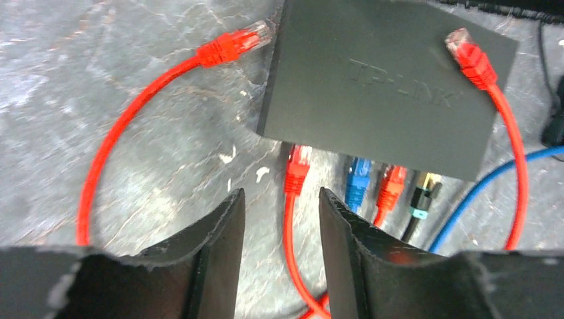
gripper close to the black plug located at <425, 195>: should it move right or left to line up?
Right.
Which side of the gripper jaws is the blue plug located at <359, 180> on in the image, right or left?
Right.
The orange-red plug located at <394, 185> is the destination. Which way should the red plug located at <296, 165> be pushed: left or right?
Right.
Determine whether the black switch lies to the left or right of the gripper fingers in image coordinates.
Right.
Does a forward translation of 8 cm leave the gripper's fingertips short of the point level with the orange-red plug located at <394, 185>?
No.
